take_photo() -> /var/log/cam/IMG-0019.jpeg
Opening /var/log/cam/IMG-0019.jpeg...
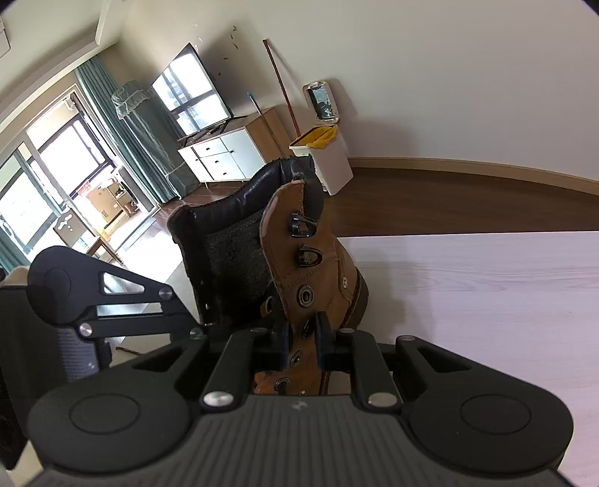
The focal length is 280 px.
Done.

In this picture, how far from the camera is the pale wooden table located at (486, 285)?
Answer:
Roughly 21.9 centimetres from the viewpoint.
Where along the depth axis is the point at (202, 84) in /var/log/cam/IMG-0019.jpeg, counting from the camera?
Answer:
Maybe 181.8 centimetres.
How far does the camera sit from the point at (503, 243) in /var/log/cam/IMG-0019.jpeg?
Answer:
It's about 23.5 centimetres away.
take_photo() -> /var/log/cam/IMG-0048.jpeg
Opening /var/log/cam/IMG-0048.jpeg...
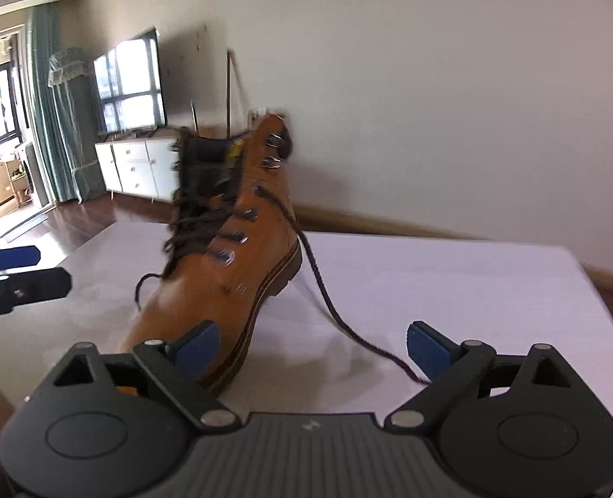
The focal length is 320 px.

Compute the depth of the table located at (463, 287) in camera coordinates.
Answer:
Looks like 31.5 centimetres.
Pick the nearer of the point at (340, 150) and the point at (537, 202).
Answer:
The point at (537, 202), by the look of it.
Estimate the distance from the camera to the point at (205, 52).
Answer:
The camera is 173.0 centimetres from the point at (205, 52).
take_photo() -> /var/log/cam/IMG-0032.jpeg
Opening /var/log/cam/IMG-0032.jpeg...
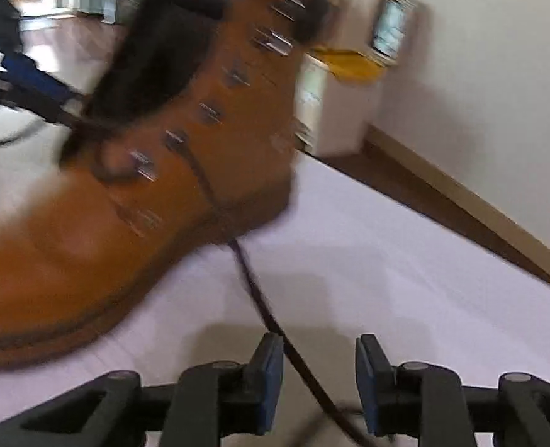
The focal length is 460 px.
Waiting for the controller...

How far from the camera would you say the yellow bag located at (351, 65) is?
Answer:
I'd estimate 170.0 centimetres.
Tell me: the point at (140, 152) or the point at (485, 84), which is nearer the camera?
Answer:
It looks like the point at (140, 152) is nearer.
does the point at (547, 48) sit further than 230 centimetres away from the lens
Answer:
No
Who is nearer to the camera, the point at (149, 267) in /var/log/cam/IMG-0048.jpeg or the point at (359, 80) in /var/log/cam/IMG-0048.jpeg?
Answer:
The closer one is the point at (149, 267) in /var/log/cam/IMG-0048.jpeg.
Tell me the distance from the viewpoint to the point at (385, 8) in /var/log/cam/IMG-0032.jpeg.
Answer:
I'd estimate 169.2 centimetres.
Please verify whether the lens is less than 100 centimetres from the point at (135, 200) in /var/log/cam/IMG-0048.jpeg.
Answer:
No
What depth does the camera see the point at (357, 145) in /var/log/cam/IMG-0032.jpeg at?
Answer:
191.0 centimetres.
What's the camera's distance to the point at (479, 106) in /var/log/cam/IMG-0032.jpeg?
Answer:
The depth is 150.6 centimetres.
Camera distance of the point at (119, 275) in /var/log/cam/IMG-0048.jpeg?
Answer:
It's 38.9 centimetres away.
